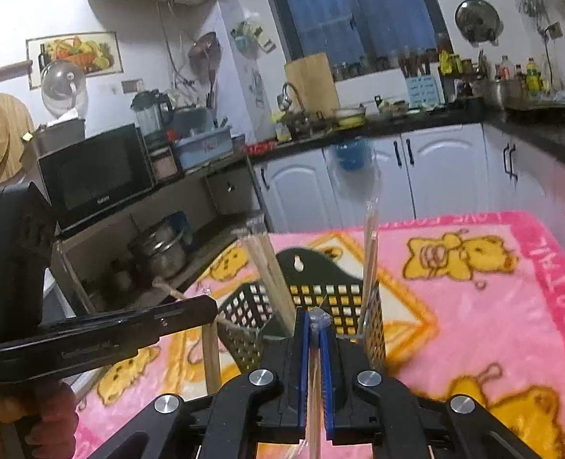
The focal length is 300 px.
1. Which one is closer up, the spot at (357, 410) or the spot at (435, 397)?
The spot at (357, 410).
2. Pick the farther one: the spot at (103, 129) or the spot at (321, 246).
The spot at (103, 129).
3. What's the distance to the spot at (95, 276) from the camera position?
118.7 cm.
4. Give the 3D distance separating the spot at (201, 270) and the spot at (103, 129).
88.5 cm.
5. I need the actual distance from the spot at (435, 397) to the spot at (87, 242), not the on-screen one.
141.5 cm.
6. Tell me the distance from the camera to the spot at (201, 270).
128.1 cm.
